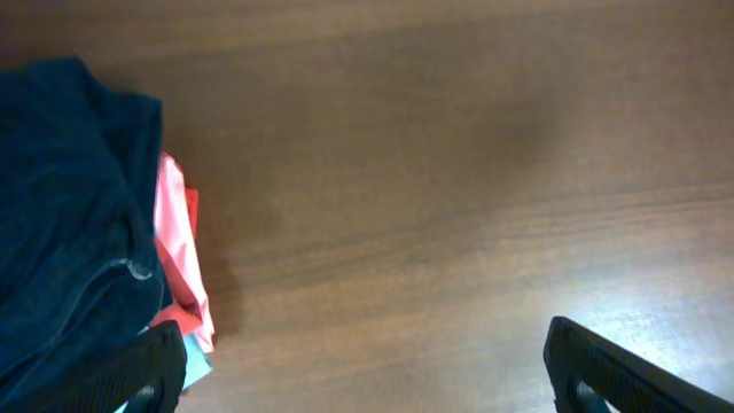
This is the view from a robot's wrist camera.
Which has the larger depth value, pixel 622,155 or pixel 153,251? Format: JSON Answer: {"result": "pixel 622,155"}
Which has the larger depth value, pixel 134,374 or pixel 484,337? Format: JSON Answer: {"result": "pixel 484,337"}
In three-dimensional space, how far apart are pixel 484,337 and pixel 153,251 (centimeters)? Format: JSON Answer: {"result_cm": 34.1}
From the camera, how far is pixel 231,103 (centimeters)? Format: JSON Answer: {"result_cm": 41.1}
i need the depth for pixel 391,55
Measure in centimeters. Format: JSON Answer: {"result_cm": 43.0}
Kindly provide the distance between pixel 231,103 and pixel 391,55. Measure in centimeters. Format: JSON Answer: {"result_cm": 19.0}
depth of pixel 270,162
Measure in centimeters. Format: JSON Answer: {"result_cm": 40.9}
